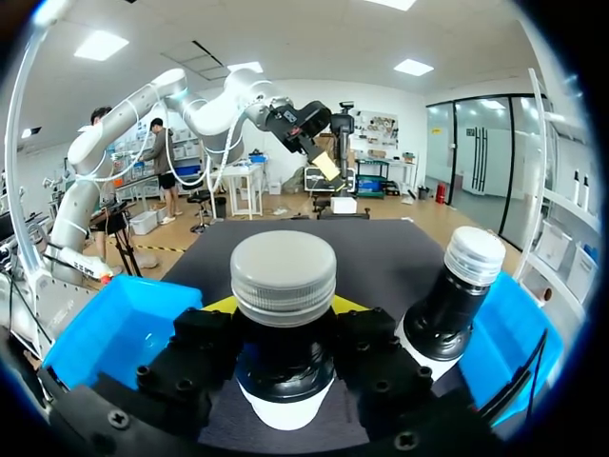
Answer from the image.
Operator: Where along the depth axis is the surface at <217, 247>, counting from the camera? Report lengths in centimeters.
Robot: 47.6
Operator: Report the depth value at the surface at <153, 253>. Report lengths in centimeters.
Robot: 180.4
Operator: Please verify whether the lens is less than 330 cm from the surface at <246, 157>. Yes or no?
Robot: No
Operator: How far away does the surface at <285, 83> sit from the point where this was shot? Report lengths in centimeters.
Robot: 360.6
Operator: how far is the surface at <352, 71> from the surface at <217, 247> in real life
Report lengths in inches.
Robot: 165.8
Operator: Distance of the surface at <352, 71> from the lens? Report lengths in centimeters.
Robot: 303.7
